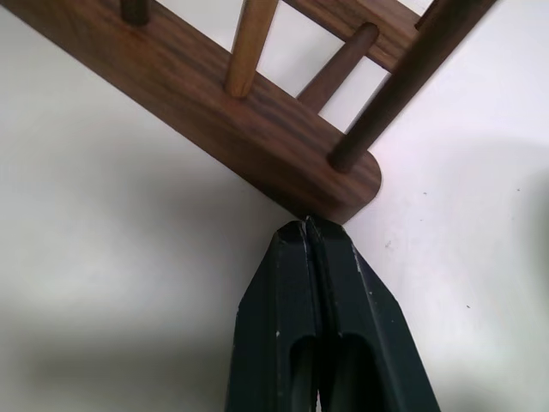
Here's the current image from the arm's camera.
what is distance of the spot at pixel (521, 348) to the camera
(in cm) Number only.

10.5

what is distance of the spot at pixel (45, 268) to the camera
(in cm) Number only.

8.1

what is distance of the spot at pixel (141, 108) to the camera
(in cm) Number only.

10.7

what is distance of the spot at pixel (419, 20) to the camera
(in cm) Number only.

15.3

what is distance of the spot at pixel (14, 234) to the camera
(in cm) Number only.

8.2

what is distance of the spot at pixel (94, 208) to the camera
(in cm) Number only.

9.1

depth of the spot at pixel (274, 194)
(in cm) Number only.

10.2

